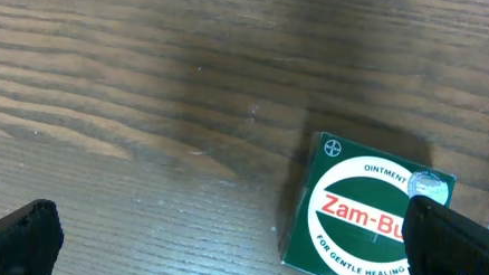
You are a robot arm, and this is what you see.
Prompt: Before grasping the small green Zam-Buk box @ column 345, row 240, what lateral and vertical alignment move is needed? Measure in m. Roughly is fine.
Response: 0.06 meters right, 0.06 meters down.

Prompt: How far does the camera sit from the small green Zam-Buk box @ column 345, row 240? Measure in m. Roughly is fine.
Response: 0.16 meters.

